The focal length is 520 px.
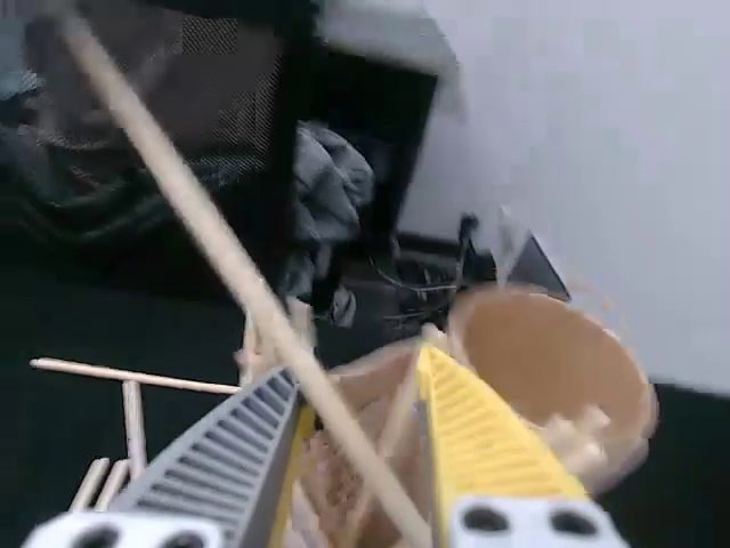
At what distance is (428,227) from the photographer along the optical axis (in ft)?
5.42

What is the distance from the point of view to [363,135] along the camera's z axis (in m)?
1.35

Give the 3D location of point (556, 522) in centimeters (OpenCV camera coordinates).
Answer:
(2.9, 3.7, 7.5)

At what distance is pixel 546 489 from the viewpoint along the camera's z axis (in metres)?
0.08

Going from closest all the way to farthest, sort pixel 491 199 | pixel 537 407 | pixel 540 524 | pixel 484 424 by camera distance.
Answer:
1. pixel 540 524
2. pixel 484 424
3. pixel 537 407
4. pixel 491 199

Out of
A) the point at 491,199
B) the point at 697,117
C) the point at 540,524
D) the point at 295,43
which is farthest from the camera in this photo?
the point at 491,199

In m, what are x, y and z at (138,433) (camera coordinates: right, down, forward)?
(-0.134, 0.104, 0.325)

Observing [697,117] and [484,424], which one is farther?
[697,117]

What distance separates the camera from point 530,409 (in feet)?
0.74

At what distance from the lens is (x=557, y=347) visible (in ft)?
0.73

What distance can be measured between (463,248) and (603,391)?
1529 millimetres

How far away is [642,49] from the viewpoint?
1017 millimetres

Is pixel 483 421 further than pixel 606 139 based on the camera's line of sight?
No

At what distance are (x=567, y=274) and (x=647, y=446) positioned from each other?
83.8 centimetres

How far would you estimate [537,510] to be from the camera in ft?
0.25

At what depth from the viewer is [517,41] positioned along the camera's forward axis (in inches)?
52.59

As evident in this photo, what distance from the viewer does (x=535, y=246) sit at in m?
1.35

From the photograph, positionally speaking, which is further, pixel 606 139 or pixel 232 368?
pixel 606 139

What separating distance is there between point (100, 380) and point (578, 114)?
45.55 inches

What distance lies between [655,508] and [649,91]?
2.869 ft

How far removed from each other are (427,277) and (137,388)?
1450 mm

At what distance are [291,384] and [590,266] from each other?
113.9cm

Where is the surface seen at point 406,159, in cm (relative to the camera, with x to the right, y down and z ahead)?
(14.6, -29.1, 140.2)
